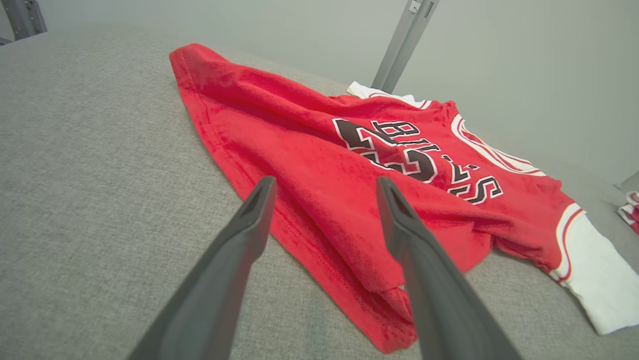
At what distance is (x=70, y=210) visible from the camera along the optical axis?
0.151 meters

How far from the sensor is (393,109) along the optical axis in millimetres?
335

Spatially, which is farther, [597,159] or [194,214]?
[597,159]

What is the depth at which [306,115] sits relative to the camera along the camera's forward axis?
236 millimetres

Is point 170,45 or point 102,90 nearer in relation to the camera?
point 102,90

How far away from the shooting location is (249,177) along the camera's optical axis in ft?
0.653

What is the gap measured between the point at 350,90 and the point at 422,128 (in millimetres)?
122

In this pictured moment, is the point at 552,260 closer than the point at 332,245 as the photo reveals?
No

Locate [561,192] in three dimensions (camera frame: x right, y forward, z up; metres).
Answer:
(0.321, 0.317, -0.016)

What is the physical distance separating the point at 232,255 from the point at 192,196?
12.8 cm

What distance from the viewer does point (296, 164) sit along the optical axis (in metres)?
0.201

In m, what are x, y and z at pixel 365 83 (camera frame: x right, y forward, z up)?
(0.136, 0.702, 0.280)

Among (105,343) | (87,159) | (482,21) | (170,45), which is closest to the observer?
(105,343)

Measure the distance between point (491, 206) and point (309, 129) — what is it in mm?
194

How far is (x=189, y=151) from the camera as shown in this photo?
8.04 inches

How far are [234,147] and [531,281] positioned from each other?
282 mm

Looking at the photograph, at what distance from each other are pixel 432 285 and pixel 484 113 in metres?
0.854

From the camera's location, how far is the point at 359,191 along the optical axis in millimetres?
212

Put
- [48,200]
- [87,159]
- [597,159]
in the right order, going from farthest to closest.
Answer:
[597,159], [87,159], [48,200]

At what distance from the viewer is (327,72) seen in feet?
2.263

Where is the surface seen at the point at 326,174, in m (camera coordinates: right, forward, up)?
(0.007, 0.213, 0.006)

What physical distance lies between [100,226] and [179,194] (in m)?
0.048

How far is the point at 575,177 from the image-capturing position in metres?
0.416
